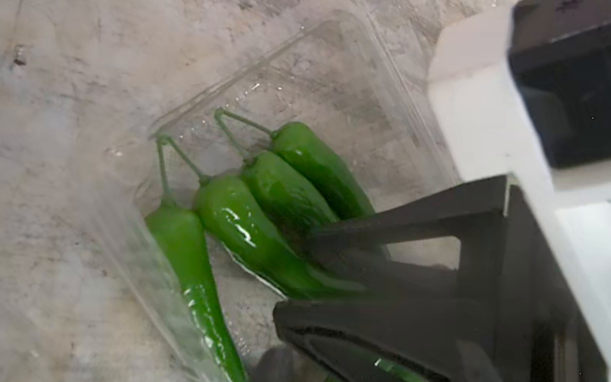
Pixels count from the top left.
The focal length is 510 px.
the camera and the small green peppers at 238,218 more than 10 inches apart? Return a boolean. false
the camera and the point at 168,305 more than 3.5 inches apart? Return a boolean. true
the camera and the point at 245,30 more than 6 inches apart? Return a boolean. true
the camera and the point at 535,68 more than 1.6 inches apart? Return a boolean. true
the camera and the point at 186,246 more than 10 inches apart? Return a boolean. false
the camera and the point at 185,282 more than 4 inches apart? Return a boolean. true
